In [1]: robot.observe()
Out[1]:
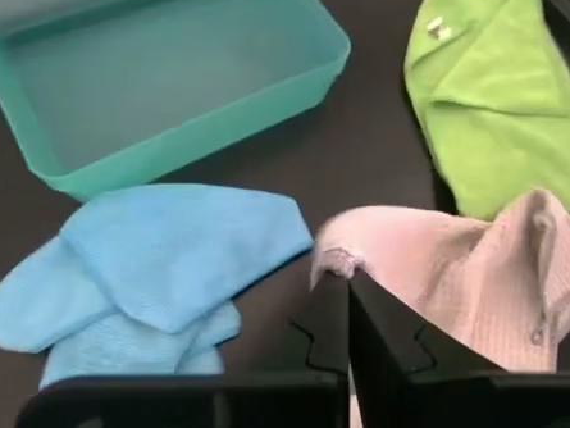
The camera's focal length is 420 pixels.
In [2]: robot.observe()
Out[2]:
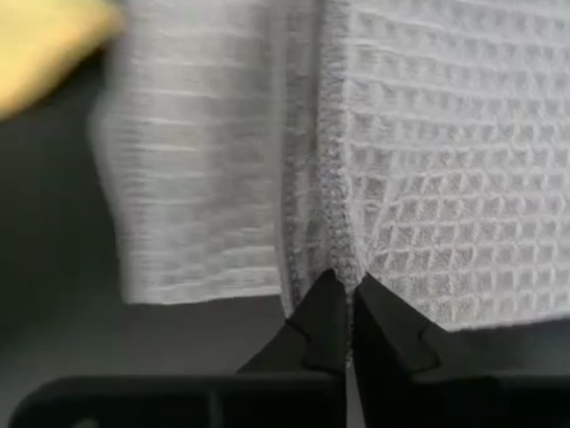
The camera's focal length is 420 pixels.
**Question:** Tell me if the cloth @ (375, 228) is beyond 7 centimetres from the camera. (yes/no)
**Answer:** yes

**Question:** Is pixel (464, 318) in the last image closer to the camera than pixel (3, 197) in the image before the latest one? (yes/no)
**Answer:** yes

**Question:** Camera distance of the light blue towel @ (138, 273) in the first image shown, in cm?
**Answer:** 29.2 centimetres

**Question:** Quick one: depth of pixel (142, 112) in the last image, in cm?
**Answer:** 12.4 centimetres

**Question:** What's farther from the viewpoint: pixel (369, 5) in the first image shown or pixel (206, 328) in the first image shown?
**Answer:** pixel (369, 5) in the first image shown

